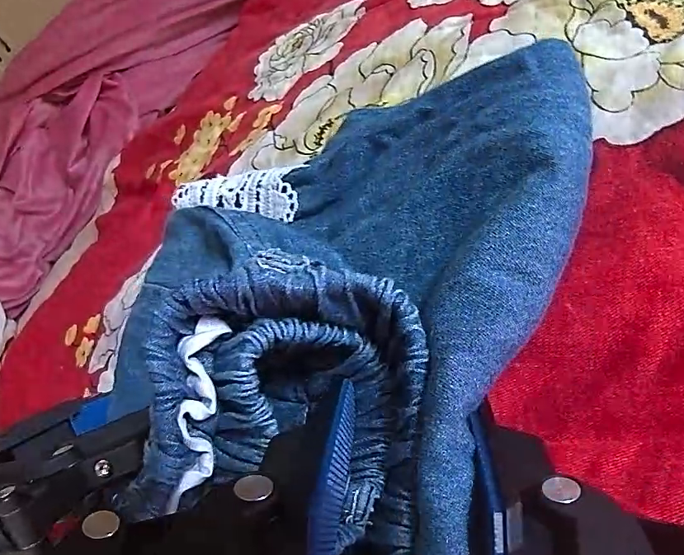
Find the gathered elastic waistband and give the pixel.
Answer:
[345,352]

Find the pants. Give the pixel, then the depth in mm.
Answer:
(460,187), 131 mm

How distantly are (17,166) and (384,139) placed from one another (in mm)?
718

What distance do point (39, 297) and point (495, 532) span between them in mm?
706

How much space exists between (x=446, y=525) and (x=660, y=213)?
89 mm

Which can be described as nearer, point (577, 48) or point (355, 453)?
point (355, 453)

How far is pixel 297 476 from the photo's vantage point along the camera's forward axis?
0.273 feet

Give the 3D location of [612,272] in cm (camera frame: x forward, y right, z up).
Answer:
(11.0, 6.5, 0.1)

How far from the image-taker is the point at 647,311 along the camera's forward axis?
0.101 metres

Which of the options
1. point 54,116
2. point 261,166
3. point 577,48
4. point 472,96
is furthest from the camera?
point 54,116

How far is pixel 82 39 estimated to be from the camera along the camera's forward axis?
0.656 meters

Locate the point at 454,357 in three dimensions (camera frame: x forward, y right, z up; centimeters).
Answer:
(10.2, 2.3, -1.7)

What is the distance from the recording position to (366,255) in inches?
5.70

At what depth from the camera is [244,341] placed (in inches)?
4.47

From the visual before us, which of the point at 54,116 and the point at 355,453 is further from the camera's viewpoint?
the point at 54,116

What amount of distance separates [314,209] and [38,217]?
2.149 ft

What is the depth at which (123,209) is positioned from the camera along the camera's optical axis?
464mm

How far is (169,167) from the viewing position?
1.339 ft

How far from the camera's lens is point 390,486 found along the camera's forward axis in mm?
99
